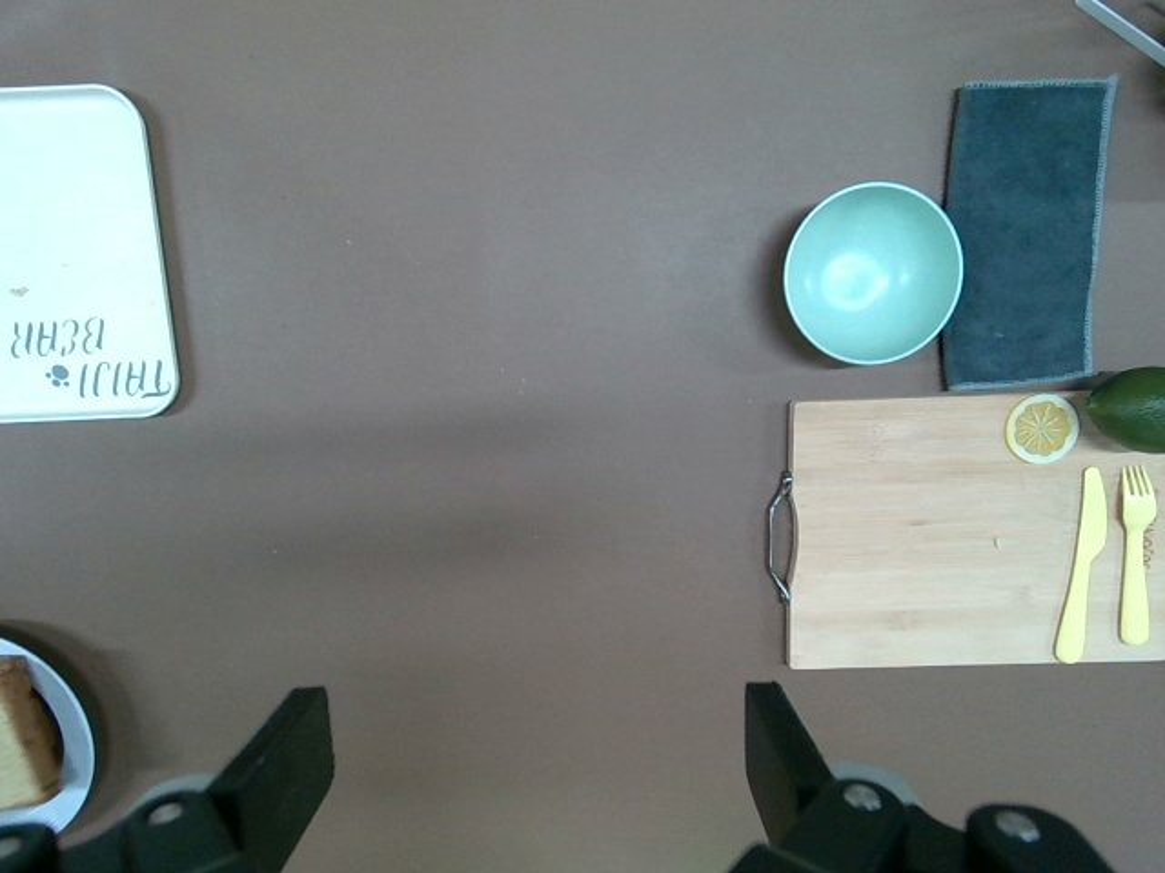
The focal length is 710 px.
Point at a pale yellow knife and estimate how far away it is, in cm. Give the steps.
Position in the image: (1094, 513)
Endpoints: (1068, 663), (1100, 475)
Size in the image = √((1100 - 1068)² + (663 - 475)²) = 191 px
Physical size ≈ 16.8 cm
Distance from the camera = focal length × physical size / size in the image = 710 × 16.8 / 191 = 62.5 cm
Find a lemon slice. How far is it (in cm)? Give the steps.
Position in the image: (1042, 431)
Endpoints: (1005, 428), (1078, 428)
Size in the image = 1078 - 1005 = 73 px
Physical size ≈ 6.0 cm
Distance from the camera = focal length × physical size / size in the image = 710 × 6.0 / 73 = 58.4 cm
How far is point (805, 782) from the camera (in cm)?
11.3
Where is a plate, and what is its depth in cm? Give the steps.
Position in the image: (86, 331)
Endpoints: (89, 86), (89, 417)
Size in the image = 417 - 86 = 331 px
Physical size ≈ 26.9 cm
Distance from the camera = focal length × physical size / size in the image = 710 × 26.9 / 331 = 57.7 cm
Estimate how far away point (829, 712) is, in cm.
63.0
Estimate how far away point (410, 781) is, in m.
0.653
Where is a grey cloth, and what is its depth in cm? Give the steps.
Position in the image: (1029, 140)
Endpoints: (1011, 384), (1036, 83)
Size in the image = √((1036 - 1011)² + (384 - 83)²) = 302 px
Physical size ≈ 23.6 cm
Distance from the camera = focal length × physical size / size in the image = 710 × 23.6 / 302 = 55.5 cm
